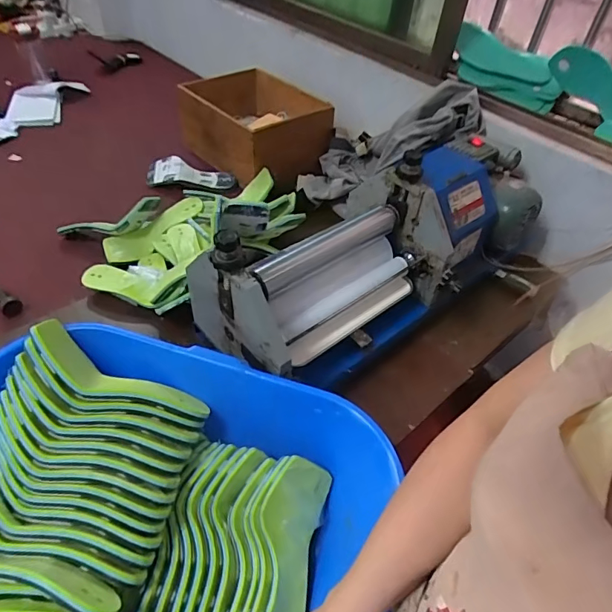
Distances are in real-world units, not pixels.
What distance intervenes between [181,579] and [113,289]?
1.687ft

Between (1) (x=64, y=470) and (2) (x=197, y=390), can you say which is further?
(2) (x=197, y=390)

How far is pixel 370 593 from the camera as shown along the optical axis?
346 millimetres

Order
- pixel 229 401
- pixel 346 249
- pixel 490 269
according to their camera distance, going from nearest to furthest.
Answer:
pixel 229 401 < pixel 346 249 < pixel 490 269

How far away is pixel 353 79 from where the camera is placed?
115.5 cm

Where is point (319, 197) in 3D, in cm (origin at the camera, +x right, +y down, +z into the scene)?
(3.2, -25.2, 105.1)

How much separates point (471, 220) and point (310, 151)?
544mm

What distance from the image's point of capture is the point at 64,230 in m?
0.932

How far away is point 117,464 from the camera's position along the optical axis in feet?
1.638

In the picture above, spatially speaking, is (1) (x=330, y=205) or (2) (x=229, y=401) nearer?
(2) (x=229, y=401)

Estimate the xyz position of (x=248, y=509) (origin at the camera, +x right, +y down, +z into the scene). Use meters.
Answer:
(-0.069, 0.244, 0.542)

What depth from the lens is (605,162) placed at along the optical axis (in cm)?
87.6

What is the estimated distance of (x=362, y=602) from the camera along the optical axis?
0.345m

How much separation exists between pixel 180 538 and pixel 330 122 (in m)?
1.003

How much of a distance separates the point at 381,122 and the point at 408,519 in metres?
1.030

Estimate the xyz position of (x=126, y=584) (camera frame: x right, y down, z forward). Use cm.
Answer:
(-18.6, 28.9, 46.8)

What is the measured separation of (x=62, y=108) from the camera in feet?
4.352

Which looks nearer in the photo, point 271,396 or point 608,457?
point 608,457

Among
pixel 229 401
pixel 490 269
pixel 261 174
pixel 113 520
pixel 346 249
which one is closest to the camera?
pixel 113 520

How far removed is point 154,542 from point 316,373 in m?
0.299

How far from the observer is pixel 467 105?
3.072 feet

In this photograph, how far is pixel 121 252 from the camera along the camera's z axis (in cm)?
89.1

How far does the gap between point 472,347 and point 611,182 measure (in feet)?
1.386
